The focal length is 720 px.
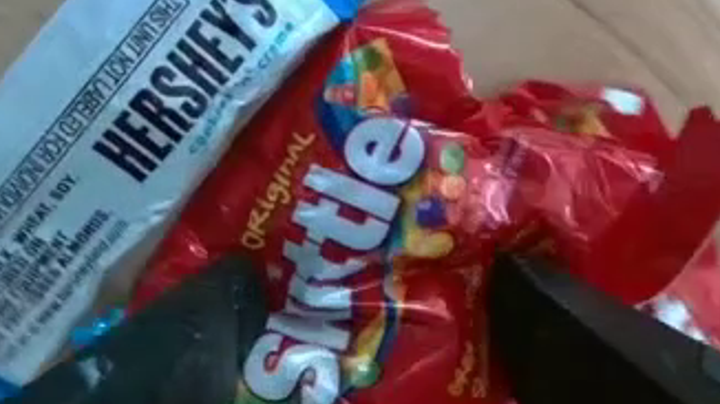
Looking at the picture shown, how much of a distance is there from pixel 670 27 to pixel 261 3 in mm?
72

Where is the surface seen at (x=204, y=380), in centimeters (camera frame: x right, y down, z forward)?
(-1.7, 1.9, 7.8)

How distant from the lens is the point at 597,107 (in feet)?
0.372

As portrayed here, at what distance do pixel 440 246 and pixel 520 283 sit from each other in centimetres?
1.2

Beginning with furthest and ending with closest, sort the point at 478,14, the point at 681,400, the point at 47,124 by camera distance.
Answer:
the point at 478,14 → the point at 47,124 → the point at 681,400

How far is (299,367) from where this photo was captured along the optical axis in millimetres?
104

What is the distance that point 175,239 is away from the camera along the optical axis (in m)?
0.100

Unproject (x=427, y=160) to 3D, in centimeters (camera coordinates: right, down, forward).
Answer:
(0.9, -0.6, 10.0)

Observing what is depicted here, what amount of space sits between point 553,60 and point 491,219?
0.111ft

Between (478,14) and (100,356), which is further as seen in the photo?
(478,14)

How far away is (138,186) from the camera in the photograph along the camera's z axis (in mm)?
96

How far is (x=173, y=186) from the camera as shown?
0.321ft

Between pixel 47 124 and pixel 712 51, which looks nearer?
pixel 47 124

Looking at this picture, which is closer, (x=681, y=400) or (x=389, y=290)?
(x=681, y=400)

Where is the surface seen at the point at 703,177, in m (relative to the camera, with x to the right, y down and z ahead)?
(0.049, -0.004, 0.105)

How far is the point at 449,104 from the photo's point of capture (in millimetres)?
103

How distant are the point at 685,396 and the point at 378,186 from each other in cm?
4.7

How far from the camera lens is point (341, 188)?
0.100 m

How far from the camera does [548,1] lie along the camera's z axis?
118 mm

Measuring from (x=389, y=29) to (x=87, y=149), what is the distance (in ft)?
0.143

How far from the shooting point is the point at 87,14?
0.088 meters

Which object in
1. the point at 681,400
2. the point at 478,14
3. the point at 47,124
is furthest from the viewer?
the point at 478,14

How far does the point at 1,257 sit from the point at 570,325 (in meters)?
0.073
